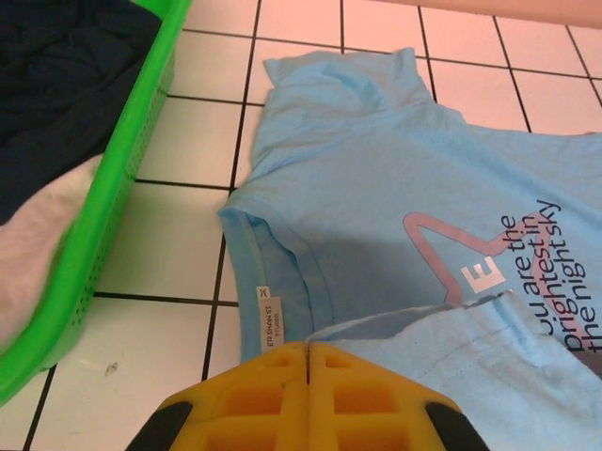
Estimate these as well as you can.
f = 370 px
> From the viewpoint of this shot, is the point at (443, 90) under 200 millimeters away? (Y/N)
N.
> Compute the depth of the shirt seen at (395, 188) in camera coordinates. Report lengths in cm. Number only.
33.5
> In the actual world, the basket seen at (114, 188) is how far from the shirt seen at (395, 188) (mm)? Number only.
230
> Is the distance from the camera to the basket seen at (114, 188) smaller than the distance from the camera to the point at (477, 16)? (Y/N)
Y.
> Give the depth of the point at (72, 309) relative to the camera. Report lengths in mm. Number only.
175
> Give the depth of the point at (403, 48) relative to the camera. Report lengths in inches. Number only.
16.8
